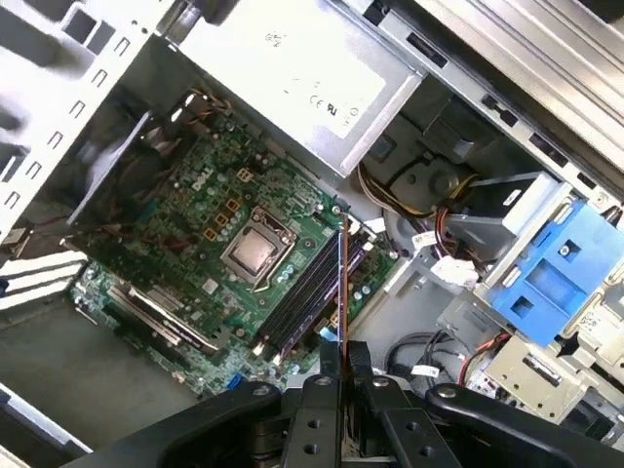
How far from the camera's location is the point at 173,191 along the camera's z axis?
38.1 cm

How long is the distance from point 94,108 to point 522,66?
0.796 ft

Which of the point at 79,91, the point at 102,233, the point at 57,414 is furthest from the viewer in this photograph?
the point at 102,233

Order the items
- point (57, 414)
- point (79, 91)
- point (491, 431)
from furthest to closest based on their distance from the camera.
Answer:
1. point (57, 414)
2. point (79, 91)
3. point (491, 431)

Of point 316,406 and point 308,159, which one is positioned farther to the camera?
point 308,159

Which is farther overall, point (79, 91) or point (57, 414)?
point (57, 414)

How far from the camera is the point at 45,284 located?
1.125ft

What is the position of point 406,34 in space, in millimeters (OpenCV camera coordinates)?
(53, -117, 219)

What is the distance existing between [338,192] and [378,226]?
52 mm

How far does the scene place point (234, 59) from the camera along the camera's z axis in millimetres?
231

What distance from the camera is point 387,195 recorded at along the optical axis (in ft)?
1.238

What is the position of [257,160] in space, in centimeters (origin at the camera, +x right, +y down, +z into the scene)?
(-5.3, -7.6, 37.6)

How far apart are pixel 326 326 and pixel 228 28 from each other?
0.267 m

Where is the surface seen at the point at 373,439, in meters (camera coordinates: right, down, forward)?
(0.017, 0.055, 0.104)

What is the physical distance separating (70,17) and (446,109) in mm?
334

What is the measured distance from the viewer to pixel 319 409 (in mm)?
97

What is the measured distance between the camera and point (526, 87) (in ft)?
0.698

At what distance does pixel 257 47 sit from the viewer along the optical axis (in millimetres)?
230

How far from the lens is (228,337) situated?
13.97 inches

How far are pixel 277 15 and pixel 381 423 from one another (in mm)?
227

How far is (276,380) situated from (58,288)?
23.5 cm

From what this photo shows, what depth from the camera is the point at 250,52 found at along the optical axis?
23.0 cm

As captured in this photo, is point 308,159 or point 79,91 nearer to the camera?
point 79,91
